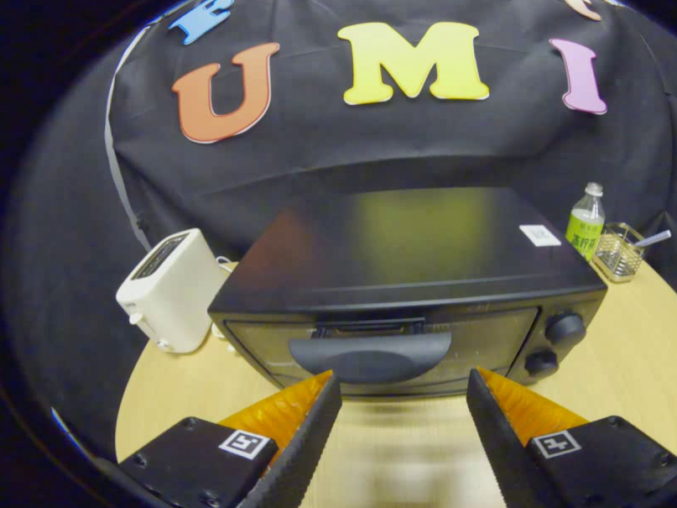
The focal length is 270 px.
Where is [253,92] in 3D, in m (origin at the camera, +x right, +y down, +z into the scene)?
(-0.268, -0.495, 0.577)

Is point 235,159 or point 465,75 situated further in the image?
point 235,159

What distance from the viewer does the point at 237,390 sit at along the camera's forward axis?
30.8 cm

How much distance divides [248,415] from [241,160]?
72.8cm

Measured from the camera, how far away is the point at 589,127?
1.436 ft

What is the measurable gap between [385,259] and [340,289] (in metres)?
0.05

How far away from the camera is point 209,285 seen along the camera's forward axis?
18.48 inches

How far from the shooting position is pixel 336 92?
22.41 inches

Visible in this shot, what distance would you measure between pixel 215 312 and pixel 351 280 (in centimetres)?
11.5

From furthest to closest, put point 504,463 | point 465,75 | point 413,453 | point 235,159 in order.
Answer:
point 235,159
point 465,75
point 413,453
point 504,463

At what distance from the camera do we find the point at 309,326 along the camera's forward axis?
183 mm

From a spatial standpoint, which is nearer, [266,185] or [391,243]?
[391,243]

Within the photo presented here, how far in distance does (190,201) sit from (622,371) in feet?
3.52

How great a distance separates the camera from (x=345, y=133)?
0.62m

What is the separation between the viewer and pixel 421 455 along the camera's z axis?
0.605 ft

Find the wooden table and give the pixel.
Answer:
(651,369)

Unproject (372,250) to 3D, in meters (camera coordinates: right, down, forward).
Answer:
(0.027, -0.003, 0.219)

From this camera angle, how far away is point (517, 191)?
1.994 feet
